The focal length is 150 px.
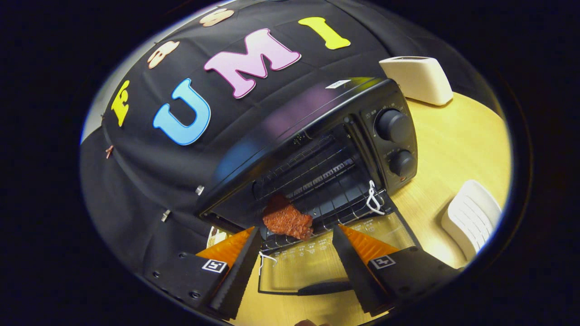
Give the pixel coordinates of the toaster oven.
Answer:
(317, 131)

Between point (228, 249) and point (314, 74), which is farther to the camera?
point (314, 74)

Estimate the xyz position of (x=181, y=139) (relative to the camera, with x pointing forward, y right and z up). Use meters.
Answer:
(0.582, -0.575, 0.171)

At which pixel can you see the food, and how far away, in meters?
(287, 220), 0.192 meters

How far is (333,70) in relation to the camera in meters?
0.497

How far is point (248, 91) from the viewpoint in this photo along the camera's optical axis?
532mm

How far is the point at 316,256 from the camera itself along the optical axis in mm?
204

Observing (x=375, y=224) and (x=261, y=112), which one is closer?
(x=375, y=224)

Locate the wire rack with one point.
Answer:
(326, 213)

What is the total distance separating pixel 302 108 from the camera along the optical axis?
6.72 inches

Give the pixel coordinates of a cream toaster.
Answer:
[419,79]

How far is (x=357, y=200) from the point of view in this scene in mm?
202

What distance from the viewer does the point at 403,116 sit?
10.4cm

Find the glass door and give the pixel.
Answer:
[312, 262]

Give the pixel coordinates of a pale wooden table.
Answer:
(457, 149)

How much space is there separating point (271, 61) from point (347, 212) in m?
0.673

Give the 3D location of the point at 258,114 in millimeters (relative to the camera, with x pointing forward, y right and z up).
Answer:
(592, -154, 270)

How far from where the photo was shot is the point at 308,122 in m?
0.119

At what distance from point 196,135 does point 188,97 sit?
0.751 ft

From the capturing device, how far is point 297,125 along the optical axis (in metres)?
0.131

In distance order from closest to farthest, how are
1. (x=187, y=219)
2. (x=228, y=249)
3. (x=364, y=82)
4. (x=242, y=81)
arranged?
(x=228, y=249) → (x=364, y=82) → (x=242, y=81) → (x=187, y=219)

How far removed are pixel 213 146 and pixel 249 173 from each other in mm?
616

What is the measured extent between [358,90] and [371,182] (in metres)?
0.129
